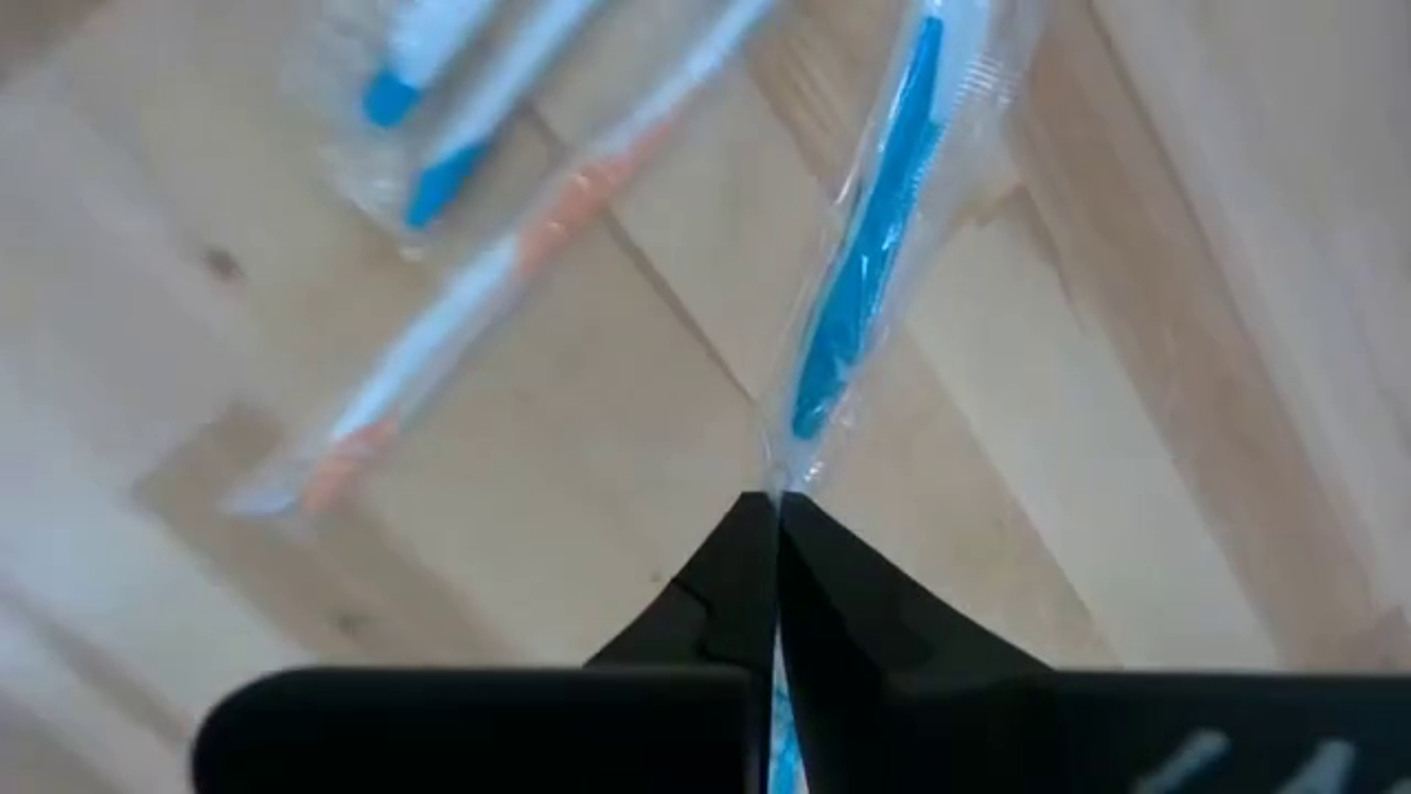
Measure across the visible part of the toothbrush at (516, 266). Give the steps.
Real size: about 16.2 cm
Endpoints: (266, 515), (747, 38)
Size in pixels = sqrt((747 - 266)^2 + (515 - 38)^2) = 677 px
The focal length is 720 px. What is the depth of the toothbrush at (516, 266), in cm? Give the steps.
Depth = focal length * real size / size in pixels = 720 * 16.2 / 677 = 17.2 cm
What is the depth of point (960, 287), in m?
0.185
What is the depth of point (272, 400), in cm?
16.9
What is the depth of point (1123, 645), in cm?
22.2
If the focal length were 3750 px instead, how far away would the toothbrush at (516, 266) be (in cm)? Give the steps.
Depth = focal length * real size / size in pixels = 3750 * 16.2 / 677 = 89.7 cm
